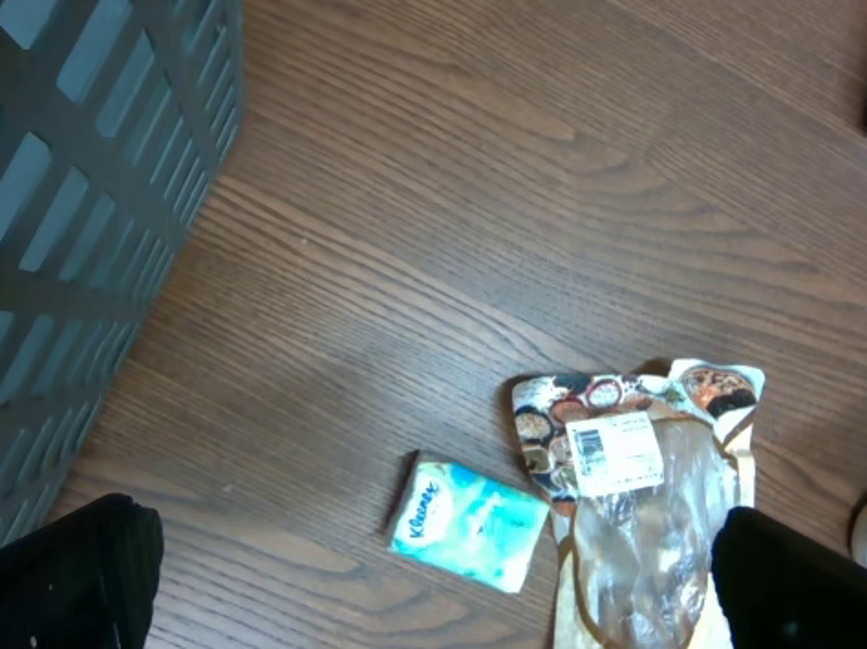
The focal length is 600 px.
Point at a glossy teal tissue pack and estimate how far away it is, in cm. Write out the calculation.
Pixel: (467, 521)
Edge pixels: (403, 499), (532, 546)
Size in the image = √((532 − 403)² + (546 − 499)²) = 137 px
Actual size ≈ 7.4 cm
Distance from the camera = focal length × actual size ÷ size in the image = 600 × 7.4 ÷ 137 = 32.4 cm
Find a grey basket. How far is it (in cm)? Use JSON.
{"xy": [44, 106], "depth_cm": 12.6}
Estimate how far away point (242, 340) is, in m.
0.33
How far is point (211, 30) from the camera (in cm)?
20.7
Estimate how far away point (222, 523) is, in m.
0.32
